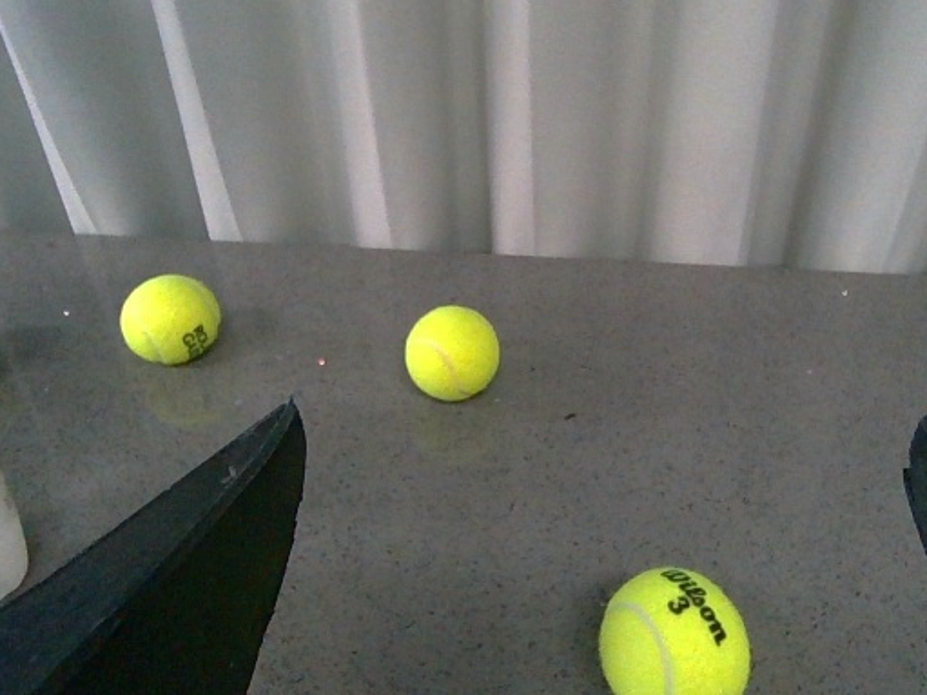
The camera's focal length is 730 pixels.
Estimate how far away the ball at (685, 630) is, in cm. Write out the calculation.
True span ~ 6.5 cm
Edge pixels: (599, 630), (746, 630)
Span in pixels = 746 - 599 = 147 px
Distance from the camera = focal length * true span / span in pixels = 730 * 6.5 / 147 = 32.3 cm
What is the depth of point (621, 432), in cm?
49.8
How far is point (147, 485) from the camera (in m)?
0.453
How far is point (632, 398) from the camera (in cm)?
52.9
